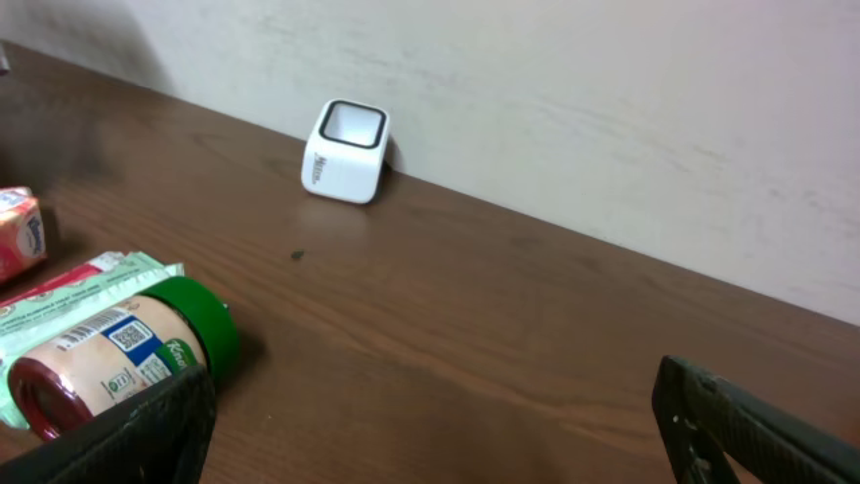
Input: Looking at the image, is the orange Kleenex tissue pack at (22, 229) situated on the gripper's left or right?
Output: left
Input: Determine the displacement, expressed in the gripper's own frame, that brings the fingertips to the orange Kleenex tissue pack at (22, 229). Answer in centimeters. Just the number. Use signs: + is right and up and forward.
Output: [-27.3, -4.3, 19.3]
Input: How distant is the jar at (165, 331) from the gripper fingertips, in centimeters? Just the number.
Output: 18.3
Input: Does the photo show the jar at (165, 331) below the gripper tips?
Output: no
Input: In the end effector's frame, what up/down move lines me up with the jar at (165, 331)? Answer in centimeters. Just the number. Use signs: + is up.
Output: -6.3
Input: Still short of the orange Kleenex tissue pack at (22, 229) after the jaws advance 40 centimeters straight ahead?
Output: no
